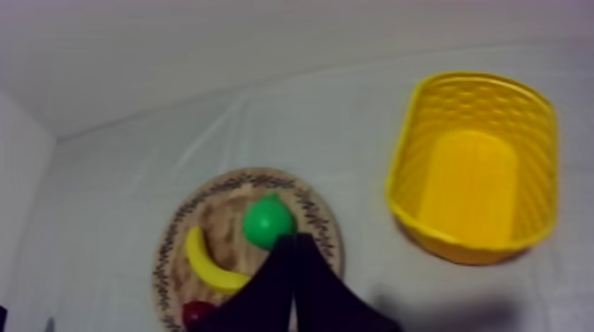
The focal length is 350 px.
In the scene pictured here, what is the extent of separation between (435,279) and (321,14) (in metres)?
0.428

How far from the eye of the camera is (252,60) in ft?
1.973

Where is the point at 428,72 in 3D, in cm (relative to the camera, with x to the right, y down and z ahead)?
(20.0, -15.6, 52.7)

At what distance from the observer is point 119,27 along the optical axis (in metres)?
0.542

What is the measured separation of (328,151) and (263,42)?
23.0 centimetres

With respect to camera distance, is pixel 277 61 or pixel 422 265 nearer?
pixel 422 265

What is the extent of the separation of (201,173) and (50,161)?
615 millimetres

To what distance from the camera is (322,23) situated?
1.741 ft

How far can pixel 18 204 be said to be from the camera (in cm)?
70.0

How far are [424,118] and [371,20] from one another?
8.18 inches

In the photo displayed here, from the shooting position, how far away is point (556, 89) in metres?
0.434

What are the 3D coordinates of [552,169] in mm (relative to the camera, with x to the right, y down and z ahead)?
(259, 2, 296)

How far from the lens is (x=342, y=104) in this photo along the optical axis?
1.793 feet

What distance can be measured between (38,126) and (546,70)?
1244 millimetres

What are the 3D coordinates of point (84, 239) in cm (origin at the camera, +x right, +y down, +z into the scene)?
(-45.7, 14.9, 58.8)

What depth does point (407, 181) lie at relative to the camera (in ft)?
1.269

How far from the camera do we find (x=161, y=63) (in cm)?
61.4

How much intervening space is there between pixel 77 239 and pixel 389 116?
0.655 metres

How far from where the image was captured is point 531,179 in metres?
0.346

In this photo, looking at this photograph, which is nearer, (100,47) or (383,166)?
(383,166)

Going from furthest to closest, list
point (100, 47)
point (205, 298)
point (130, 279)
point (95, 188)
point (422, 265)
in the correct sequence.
point (95, 188) > point (100, 47) > point (130, 279) > point (205, 298) > point (422, 265)

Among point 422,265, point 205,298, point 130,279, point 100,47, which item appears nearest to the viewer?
point 422,265

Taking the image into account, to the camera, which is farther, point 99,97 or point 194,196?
point 99,97
